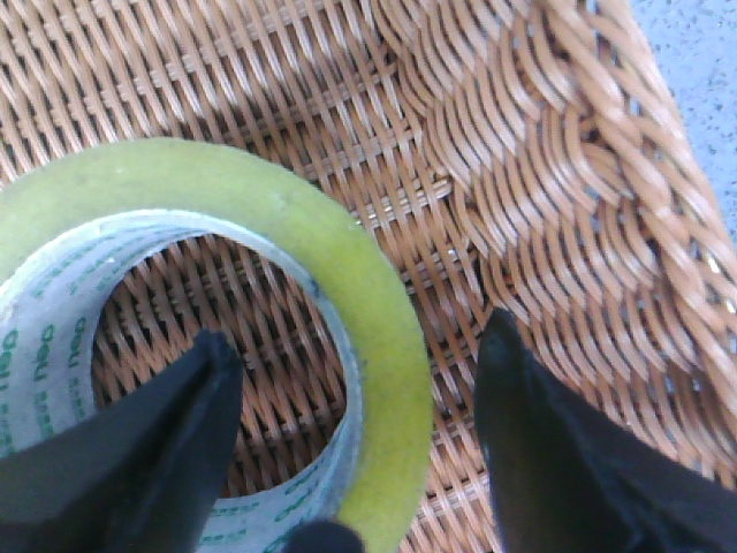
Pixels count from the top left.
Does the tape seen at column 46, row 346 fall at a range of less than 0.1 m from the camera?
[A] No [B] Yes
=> [A]
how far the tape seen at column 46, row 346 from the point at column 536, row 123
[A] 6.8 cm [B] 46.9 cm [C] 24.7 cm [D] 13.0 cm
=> [D]
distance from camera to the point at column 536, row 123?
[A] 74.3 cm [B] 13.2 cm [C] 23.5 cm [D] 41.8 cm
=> [B]
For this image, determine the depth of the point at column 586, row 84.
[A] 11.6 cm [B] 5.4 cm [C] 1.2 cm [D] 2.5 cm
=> [A]
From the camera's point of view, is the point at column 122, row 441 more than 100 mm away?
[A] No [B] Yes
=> [A]
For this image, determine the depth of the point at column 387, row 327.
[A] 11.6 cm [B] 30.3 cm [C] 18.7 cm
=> [A]
